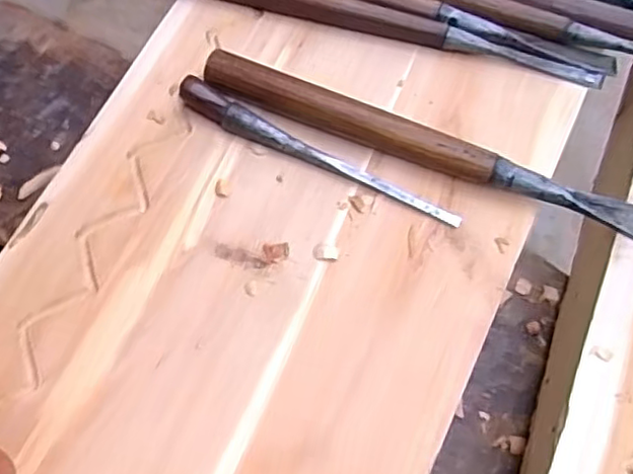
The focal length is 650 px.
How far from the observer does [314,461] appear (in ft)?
0.81

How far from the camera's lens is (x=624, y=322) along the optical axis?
27.7 centimetres

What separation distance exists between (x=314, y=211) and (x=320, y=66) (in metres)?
0.09

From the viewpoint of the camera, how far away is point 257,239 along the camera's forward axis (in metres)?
0.29

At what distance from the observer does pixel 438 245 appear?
298 millimetres

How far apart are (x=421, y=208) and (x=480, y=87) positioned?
85mm

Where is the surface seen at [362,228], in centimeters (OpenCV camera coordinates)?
(2.1, -0.4, 30.0)

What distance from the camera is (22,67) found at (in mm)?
414

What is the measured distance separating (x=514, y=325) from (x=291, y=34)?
0.20m

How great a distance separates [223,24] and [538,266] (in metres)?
0.22

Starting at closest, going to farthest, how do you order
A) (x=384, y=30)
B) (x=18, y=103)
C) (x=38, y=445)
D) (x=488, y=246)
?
(x=38, y=445)
(x=488, y=246)
(x=384, y=30)
(x=18, y=103)

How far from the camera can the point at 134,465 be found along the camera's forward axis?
243mm

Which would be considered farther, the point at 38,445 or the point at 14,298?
the point at 14,298

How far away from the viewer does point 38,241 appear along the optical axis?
0.947 ft

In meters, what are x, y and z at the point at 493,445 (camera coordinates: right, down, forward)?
(0.087, 0.102, 0.317)

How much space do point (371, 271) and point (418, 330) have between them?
0.03 meters

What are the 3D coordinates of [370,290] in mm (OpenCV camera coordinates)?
(24, 24, 287)

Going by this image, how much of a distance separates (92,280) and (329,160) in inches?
4.67

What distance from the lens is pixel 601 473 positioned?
248mm

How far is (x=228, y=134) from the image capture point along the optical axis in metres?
0.32

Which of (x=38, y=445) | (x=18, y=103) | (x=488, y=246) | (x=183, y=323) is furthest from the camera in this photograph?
(x=18, y=103)

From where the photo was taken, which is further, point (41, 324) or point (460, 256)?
point (460, 256)

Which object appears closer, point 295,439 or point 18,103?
point 295,439
